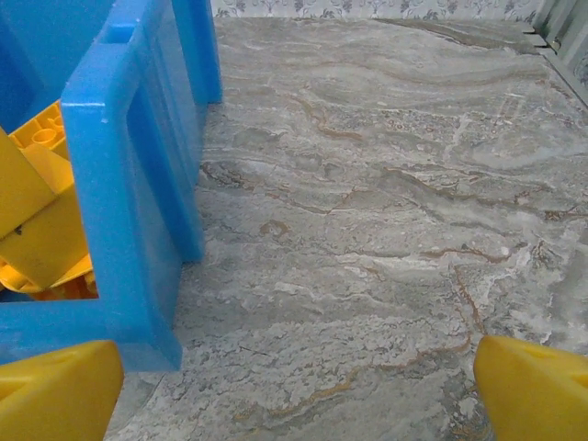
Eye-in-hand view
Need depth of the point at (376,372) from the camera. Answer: 15.2 centimetres
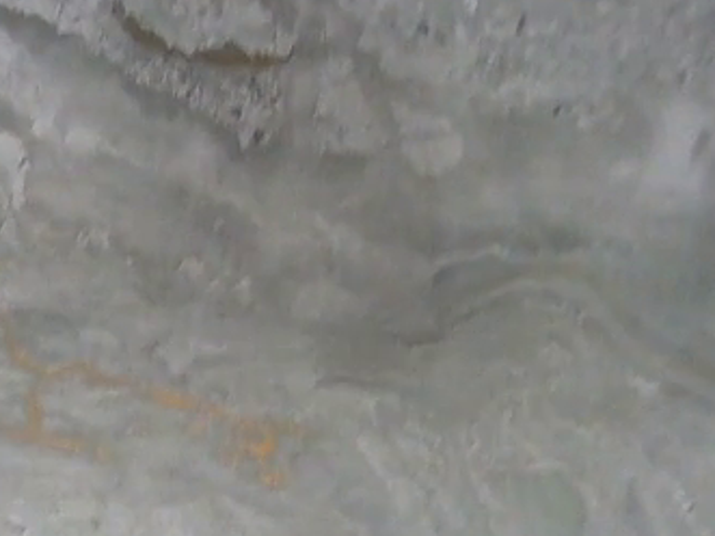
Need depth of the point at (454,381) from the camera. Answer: 16.9 centimetres
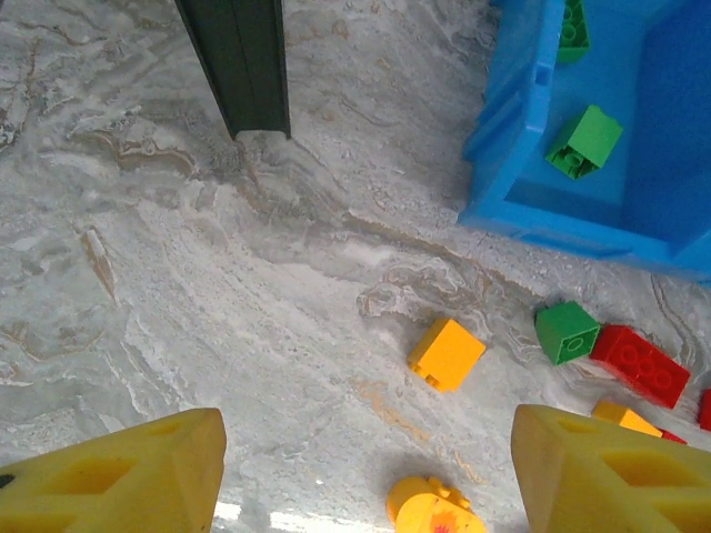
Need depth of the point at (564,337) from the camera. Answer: 30.3 centimetres
